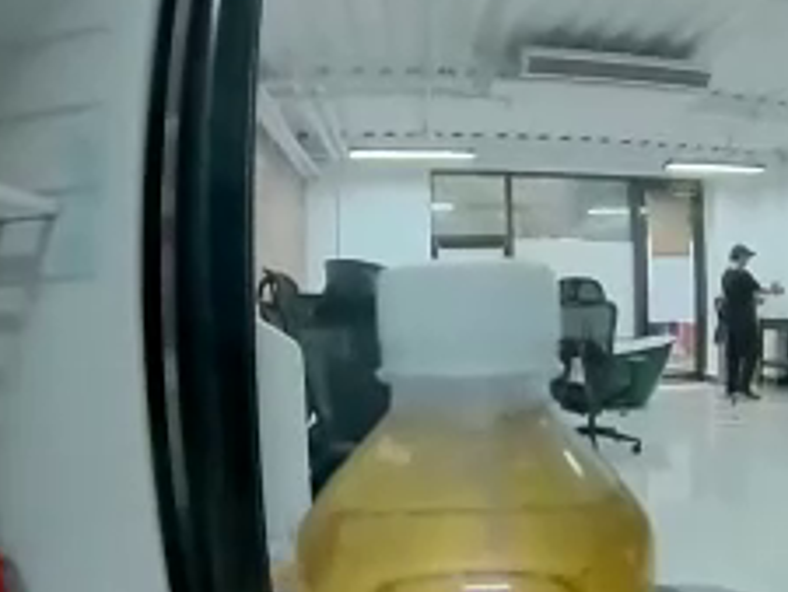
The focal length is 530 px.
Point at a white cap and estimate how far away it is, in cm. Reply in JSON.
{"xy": [457, 320], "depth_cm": 8.6}
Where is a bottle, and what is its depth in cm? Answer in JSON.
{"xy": [471, 565], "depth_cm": 7.6}
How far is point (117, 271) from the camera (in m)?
0.209
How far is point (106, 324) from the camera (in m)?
0.208
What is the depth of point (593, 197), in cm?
495.0
